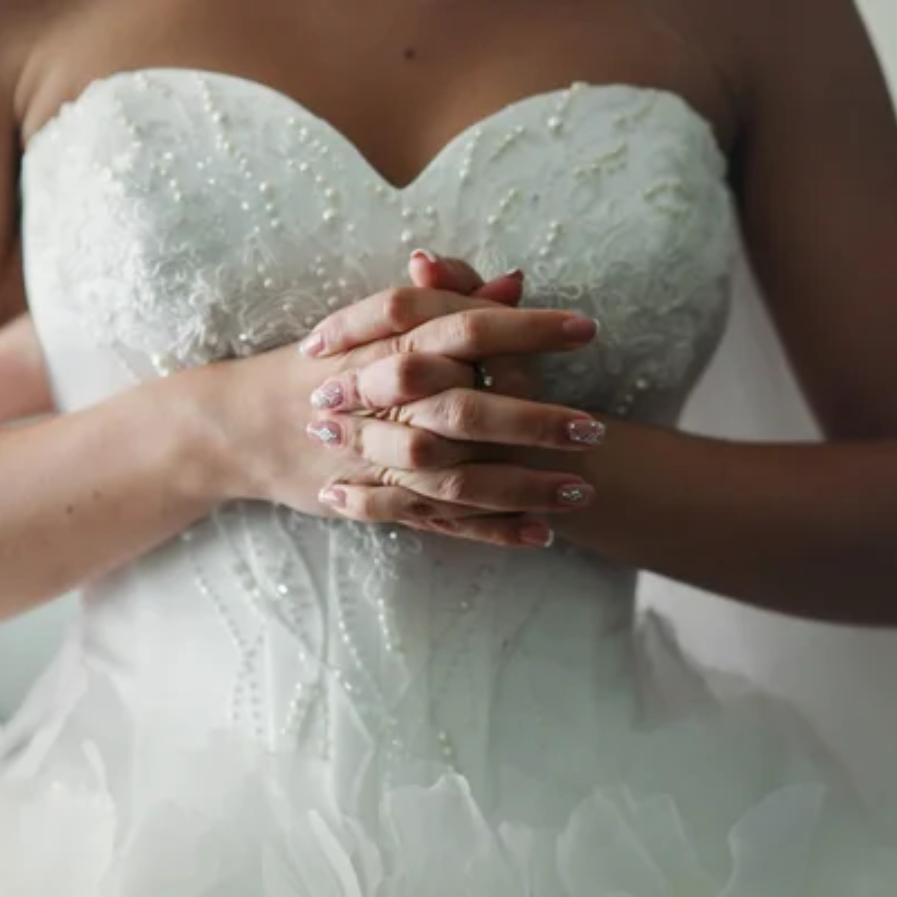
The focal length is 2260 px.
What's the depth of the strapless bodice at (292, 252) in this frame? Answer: approximately 37.9 in
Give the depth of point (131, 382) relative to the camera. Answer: approximately 39.3 in
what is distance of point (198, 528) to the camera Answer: approximately 39.1 in
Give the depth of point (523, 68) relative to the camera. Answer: approximately 40.3 in
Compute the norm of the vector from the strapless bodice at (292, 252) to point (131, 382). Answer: approximately 3.8 in
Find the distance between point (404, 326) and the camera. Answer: approximately 35.1 in
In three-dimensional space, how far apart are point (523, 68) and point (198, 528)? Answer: approximately 10.0 in
